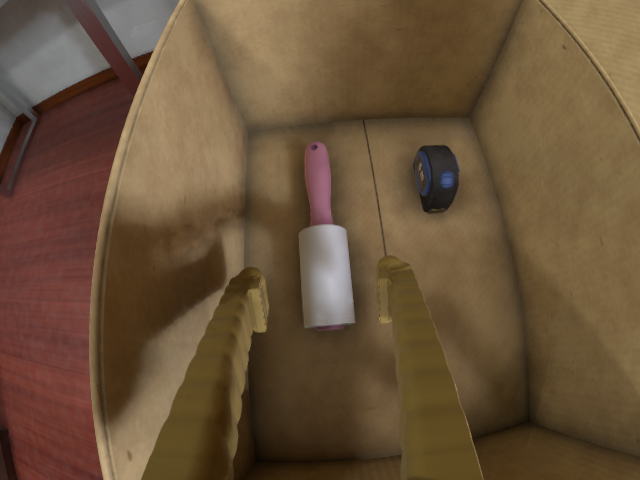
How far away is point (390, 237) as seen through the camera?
353 mm

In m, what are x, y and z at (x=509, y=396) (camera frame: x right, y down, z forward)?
(0.225, 0.186, 0.281)

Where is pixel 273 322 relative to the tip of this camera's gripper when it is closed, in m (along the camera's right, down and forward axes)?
(-0.053, 0.055, 0.101)

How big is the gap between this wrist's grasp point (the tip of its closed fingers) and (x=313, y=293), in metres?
0.06

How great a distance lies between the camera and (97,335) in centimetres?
10.8

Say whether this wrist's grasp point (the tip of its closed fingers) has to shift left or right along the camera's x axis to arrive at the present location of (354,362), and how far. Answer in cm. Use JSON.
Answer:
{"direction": "right", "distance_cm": 3.6}

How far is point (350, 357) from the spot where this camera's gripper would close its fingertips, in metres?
0.13

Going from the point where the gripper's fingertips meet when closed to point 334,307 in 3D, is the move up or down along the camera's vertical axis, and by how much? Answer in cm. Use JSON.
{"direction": "down", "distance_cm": 2.6}

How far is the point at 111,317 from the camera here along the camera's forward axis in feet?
0.39

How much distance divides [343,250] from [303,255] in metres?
0.04

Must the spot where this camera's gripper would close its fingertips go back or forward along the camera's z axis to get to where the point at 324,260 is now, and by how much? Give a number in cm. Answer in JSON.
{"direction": "forward", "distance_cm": 6.6}

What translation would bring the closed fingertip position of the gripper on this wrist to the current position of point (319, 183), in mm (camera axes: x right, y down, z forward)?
(-2, -101, 110)

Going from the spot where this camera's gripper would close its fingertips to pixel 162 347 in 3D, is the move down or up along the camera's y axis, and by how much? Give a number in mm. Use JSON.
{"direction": "down", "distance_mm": 27}

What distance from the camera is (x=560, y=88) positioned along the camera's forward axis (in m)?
0.20

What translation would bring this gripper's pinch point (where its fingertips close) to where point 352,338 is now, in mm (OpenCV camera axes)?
(34, 70, 90)

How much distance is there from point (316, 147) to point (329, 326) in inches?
8.37

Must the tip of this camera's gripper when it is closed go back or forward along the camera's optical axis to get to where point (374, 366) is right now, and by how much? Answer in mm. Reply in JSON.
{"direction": "forward", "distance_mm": 78}

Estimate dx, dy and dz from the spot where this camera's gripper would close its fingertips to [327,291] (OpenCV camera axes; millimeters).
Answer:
(6, 12, 56)

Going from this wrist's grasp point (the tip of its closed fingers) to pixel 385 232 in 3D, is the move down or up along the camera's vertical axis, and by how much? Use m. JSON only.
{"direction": "up", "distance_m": 0.046}
